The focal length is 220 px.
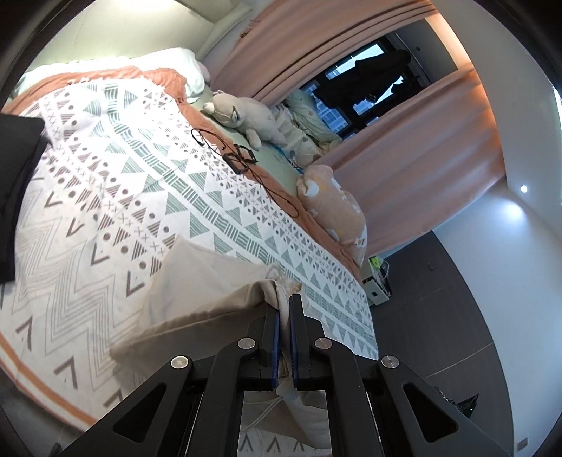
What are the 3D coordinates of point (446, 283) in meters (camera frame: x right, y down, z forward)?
(1.523, 0.355, 1.562)

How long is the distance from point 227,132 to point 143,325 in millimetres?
1028

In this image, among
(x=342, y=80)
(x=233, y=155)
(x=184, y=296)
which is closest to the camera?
(x=184, y=296)

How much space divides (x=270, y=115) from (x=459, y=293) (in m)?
2.078

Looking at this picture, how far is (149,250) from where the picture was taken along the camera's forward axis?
1.211 feet

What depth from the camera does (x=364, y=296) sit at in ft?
3.856

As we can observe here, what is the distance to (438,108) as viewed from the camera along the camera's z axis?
44.62 inches

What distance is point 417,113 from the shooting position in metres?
1.220

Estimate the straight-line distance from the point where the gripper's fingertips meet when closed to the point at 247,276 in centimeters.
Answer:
42.3

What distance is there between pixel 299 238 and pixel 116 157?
771mm

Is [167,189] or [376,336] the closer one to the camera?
[167,189]

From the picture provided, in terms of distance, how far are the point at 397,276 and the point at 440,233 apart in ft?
2.325

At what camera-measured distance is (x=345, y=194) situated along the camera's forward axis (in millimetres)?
1405

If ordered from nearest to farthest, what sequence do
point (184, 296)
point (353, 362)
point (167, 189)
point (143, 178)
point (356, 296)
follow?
point (353, 362)
point (184, 296)
point (143, 178)
point (167, 189)
point (356, 296)

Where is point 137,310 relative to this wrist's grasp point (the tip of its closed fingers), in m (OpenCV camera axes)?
(-0.239, 0.073, 0.155)

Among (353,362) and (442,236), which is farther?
(442,236)

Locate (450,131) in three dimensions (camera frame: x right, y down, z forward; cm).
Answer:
(146.2, -98.4, 124.6)

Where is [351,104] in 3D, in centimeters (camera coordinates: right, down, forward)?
(69.6, -139.9, 175.3)

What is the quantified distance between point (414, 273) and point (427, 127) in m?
1.412

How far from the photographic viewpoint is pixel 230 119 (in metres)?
0.968

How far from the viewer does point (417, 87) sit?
1516mm

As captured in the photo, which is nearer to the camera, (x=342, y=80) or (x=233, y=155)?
(x=233, y=155)

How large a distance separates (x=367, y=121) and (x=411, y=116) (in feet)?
3.317

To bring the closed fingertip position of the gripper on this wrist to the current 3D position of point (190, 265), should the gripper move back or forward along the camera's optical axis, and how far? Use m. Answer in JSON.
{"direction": "forward", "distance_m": 0.291}

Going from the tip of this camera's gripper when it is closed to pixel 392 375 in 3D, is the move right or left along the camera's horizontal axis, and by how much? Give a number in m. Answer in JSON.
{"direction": "right", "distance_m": 0.035}

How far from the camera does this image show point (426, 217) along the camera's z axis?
177.0 centimetres

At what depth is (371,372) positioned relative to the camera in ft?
0.198
